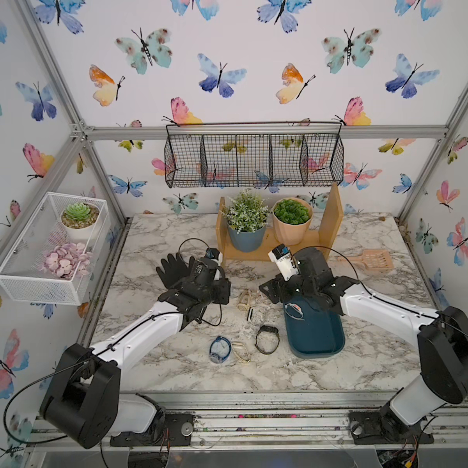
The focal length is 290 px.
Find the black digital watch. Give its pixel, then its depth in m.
(269, 328), 0.874 m
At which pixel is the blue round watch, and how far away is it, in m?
(220, 347), 0.890 m
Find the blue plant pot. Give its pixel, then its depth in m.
(248, 241), 1.044 m
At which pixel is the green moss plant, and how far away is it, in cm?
(290, 211), 98.1 cm
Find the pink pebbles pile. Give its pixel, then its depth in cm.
(68, 259), 63.4 cm
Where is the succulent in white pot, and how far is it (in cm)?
(78, 220), 72.6 cm
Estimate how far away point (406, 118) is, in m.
0.935
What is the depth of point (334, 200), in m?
0.870
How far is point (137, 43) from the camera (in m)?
0.782
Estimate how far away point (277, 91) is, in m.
0.889
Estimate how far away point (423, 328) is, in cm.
47.4
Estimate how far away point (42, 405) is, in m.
0.434
